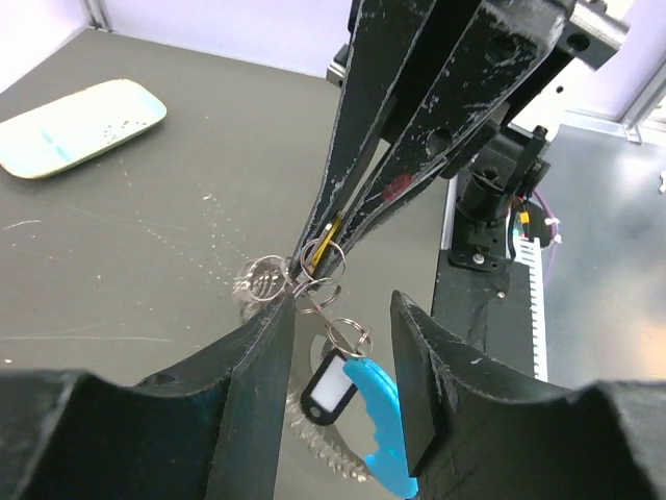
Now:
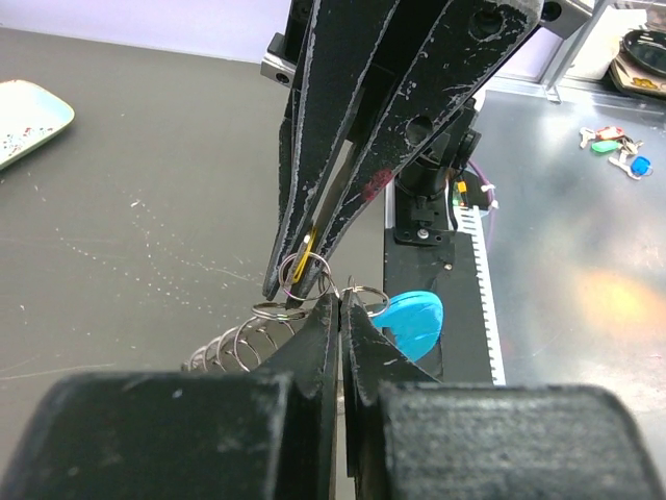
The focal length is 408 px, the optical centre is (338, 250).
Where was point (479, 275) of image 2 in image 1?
[533, 308]
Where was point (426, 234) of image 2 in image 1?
[481, 260]
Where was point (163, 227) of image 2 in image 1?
[230, 222]
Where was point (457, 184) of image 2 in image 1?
[519, 214]
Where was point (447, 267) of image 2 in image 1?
[500, 295]
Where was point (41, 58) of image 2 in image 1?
[145, 63]
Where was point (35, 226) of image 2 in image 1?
[120, 207]
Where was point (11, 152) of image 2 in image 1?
[110, 140]
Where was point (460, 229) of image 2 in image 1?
[518, 259]
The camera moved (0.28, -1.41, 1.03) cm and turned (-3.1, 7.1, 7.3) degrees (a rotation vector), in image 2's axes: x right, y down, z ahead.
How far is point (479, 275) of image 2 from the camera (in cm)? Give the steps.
Match in image 1: (533, 308)
Lens distortion: small
With the camera's turn undone = (533, 308) rotated by (3.1, -7.1, -7.3) degrees = (477, 263)
Parallax in y = 263 - 275 = -12 px
Pixels from centre = 263 - 250 = 13 px
Depth = (focal length · move down - pixels from centre · move ahead) / parallax = (408 · (-1.41) - 13 · 1.03) / (-12) = (-575.28 - 13.39) / (-12) = -588.67 / (-12) = 49.1 cm
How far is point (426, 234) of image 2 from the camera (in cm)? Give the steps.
Match in image 1: (481, 260)
Lens distortion: small
With the camera's turn undone = (481, 260) rotated by (3.1, -7.1, -7.3) degrees = (425, 223)
Parallax in y = 223 - 234 = -11 px
Pixels from centre = 223 - 250 = -27 px
Depth = (focal length · move down - pixels from centre · move ahead) / parallax = (408 · (-1.41) - (-27) · 1.03) / (-11) = (-575.28 - (-27.81)) / (-11) = -547.47 / (-11) = 49.8 cm
